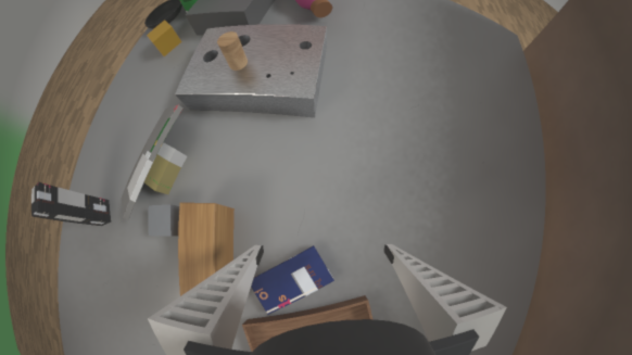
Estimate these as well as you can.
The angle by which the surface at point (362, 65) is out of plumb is 90 deg.
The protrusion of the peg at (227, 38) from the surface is 41 mm.
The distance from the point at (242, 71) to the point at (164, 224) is 187 mm.
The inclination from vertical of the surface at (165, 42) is 0 deg.
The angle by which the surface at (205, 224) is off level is 0 deg.
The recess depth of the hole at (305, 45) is 11 mm.
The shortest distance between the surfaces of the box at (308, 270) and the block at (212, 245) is 19 mm.
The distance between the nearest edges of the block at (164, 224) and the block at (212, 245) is 21 mm.
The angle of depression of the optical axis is 77 deg.
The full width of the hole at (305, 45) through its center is 15 mm.
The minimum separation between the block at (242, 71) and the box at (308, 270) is 141 mm.
